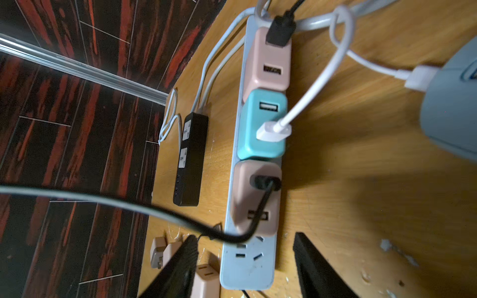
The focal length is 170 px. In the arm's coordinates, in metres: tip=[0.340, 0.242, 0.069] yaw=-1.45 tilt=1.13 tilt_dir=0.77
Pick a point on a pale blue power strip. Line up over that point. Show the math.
Pale blue power strip: pixel (249, 268)
Where the gripper would land: (305, 234)
Error right in the picture ≈ -0.037 m
Error up in the picture ≈ -0.025 m
Picture right, in the arm's axes = (cos(yaw), sin(yaw)) = (cos(-1.45), sin(-1.45)) = (0.121, -0.993)
Picture up, in the arm's axes = (-sin(yaw), cos(yaw)) = (0.993, 0.121)
Move = error right * picture right + error up * picture up = -0.037 * (0.121, -0.993) + (-0.025) * (0.993, 0.121) = (-0.029, 0.034) m
Goal = tip + move = (0.340, 0.242) + (-0.029, 0.034) = (0.311, 0.276) m
Distance to move = sqrt((-0.029)^2 + 0.034^2) = 0.045 m
Lined up to begin with (within 0.02 m)? 0.045 >= 0.02, so no
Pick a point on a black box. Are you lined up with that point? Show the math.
Black box: pixel (191, 159)
Where the gripper would land: (305, 234)
Error right in the picture ≈ -0.192 m
Error up in the picture ≈ 0.095 m
Picture right, in the arm's axes = (cos(yaw), sin(yaw)) = (cos(-1.45), sin(-1.45)) = (0.121, -0.993)
Picture up, in the arm's axes = (-sin(yaw), cos(yaw)) = (0.993, 0.121)
Move = error right * picture right + error up * picture up = -0.192 * (0.121, -0.993) + 0.095 * (0.993, 0.121) = (0.071, 0.202) m
Goal = tip + move = (0.340, 0.242) + (0.071, 0.202) = (0.411, 0.444) m
Distance to move = sqrt(0.071^2 + 0.202^2) = 0.214 m
Lined up (within 0.02 m)? 0.214 >= 0.02, so no
